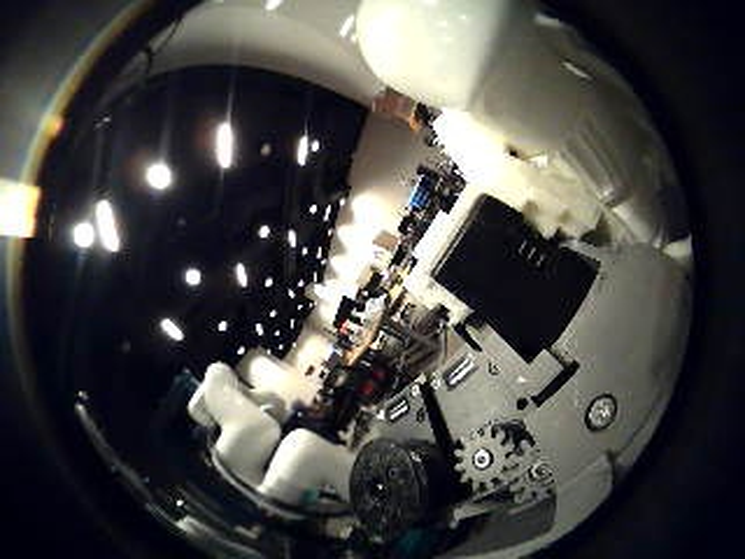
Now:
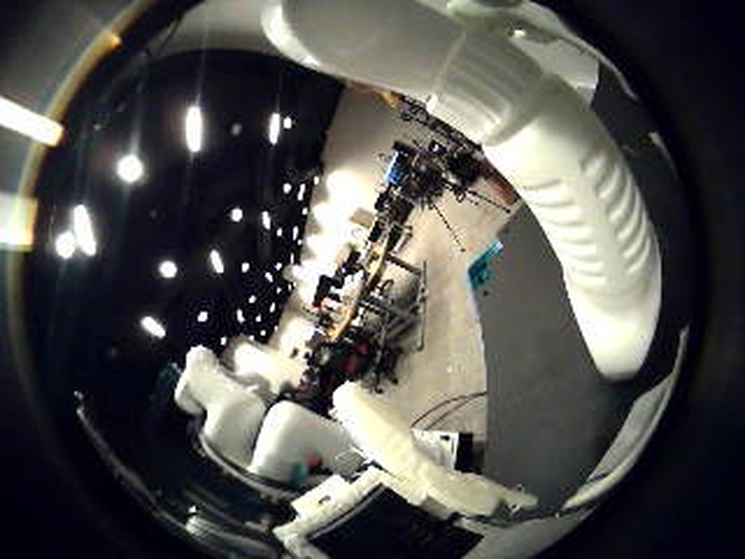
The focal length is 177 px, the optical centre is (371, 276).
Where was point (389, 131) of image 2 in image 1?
[413, 155]
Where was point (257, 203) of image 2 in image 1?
[284, 222]
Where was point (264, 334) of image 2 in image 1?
[281, 348]
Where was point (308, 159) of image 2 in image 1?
[334, 181]
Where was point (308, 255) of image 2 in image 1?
[331, 274]
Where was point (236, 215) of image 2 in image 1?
[263, 232]
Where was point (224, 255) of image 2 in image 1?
[248, 269]
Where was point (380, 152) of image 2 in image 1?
[404, 176]
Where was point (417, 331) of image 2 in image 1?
[437, 359]
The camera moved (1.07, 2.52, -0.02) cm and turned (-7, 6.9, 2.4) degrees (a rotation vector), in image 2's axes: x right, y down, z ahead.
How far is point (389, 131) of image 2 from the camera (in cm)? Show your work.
Match in image 1: (413, 155)
Lens distortion: too large to triangulate
Estimated depth ≈ 434.7 cm
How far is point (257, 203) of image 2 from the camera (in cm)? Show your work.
Match in image 1: (284, 222)
Lens distortion: too large to triangulate
Estimated depth ≈ 395.5 cm
